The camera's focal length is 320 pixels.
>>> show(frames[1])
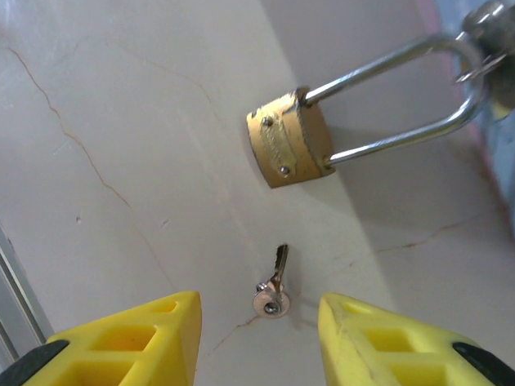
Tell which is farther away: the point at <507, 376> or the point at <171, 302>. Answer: point at <171, 302>
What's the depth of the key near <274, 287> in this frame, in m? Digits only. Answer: 0.139
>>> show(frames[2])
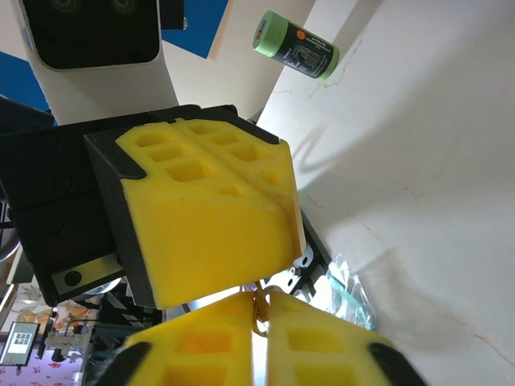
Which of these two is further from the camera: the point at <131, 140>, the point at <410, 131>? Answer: point at <410, 131>
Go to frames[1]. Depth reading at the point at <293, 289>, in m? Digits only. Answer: 0.137
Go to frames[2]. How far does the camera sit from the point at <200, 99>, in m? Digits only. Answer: 0.632
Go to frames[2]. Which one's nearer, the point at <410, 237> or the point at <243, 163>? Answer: point at <243, 163>
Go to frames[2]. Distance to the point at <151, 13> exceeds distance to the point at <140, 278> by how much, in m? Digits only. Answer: 0.030
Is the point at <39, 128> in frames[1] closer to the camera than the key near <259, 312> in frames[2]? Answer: No.
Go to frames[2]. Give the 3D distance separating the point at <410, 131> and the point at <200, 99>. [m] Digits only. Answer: 0.444
